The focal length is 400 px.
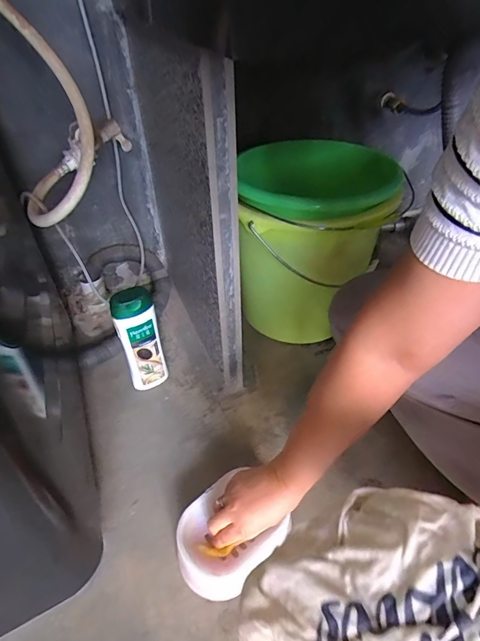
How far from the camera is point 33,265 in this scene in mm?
868

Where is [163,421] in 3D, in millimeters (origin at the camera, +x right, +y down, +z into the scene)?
(-136, 179, 716)

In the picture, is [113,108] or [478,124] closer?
[478,124]

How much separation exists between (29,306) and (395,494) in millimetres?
798

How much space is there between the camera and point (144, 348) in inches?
27.74

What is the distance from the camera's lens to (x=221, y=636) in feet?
1.605

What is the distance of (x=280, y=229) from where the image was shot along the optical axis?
63.0cm

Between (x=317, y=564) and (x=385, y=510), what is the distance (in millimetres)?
54

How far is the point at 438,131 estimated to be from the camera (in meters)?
1.098

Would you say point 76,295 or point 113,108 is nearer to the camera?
point 113,108

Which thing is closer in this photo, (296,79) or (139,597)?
(139,597)

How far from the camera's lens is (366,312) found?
0.366m

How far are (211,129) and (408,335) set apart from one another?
0.996 ft

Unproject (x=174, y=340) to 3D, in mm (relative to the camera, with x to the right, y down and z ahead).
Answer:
(-140, 44, 865)

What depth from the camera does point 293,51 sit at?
2.407 feet

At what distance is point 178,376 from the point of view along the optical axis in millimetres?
794

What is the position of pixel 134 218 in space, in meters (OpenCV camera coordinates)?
(-0.233, -0.225, 0.894)

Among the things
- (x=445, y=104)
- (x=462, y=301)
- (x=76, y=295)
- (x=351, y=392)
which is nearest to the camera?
(x=462, y=301)

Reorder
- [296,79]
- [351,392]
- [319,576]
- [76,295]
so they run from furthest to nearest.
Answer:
1. [76,295]
2. [296,79]
3. [351,392]
4. [319,576]

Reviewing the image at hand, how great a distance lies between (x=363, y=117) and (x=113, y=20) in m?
0.564

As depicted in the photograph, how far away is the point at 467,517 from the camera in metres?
0.241

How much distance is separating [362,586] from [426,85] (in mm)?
1083

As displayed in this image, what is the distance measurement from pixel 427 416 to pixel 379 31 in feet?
2.622
